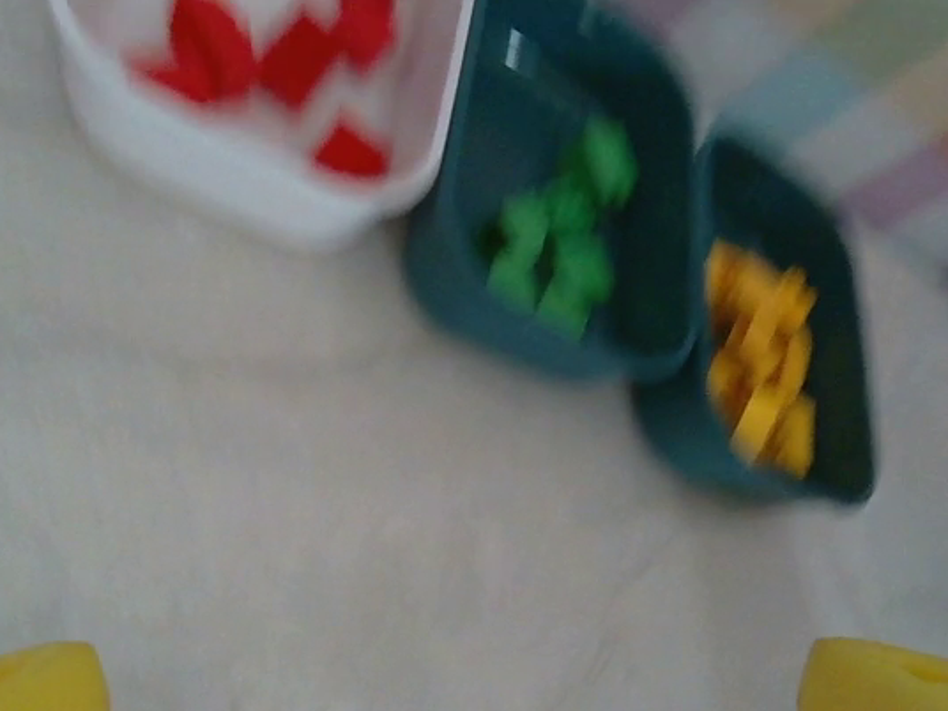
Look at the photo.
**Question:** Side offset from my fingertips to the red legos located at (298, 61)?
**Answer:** left by 0.073 metres

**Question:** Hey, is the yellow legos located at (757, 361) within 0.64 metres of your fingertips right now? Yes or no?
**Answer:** yes

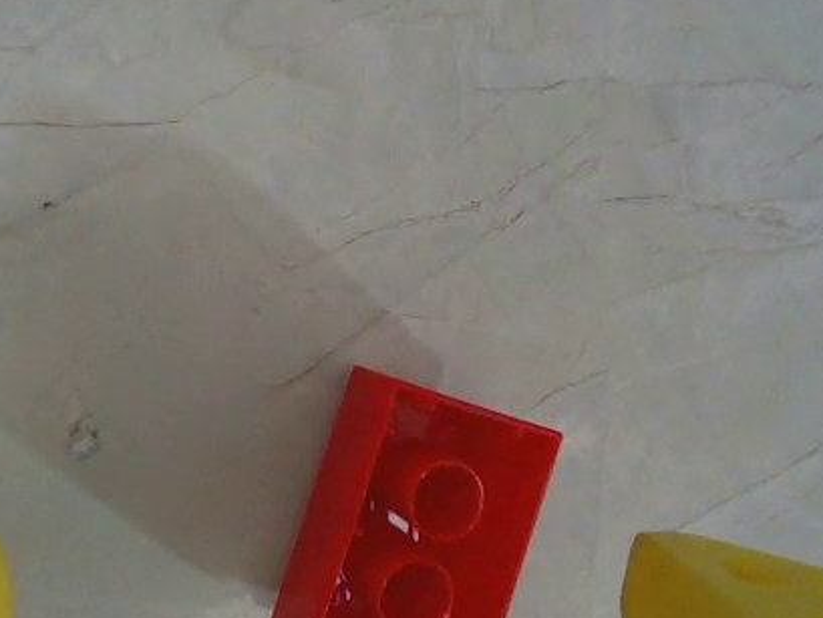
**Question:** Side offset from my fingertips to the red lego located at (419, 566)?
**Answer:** right by 0.017 metres

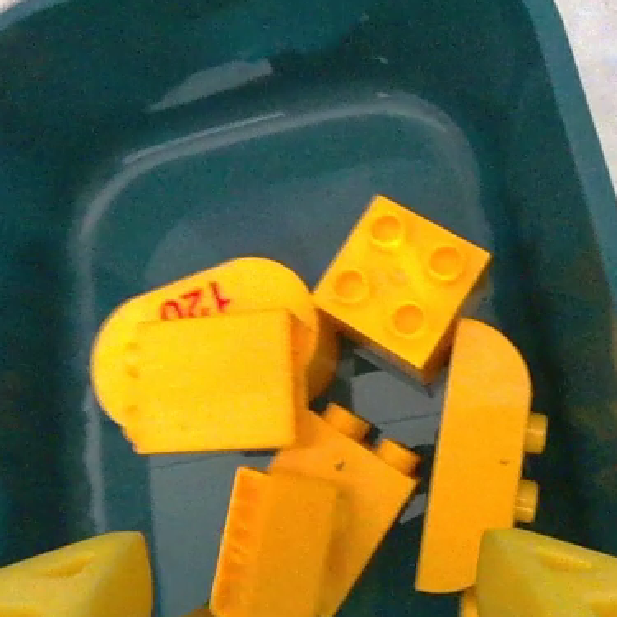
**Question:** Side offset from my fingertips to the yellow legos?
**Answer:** right by 0.021 metres

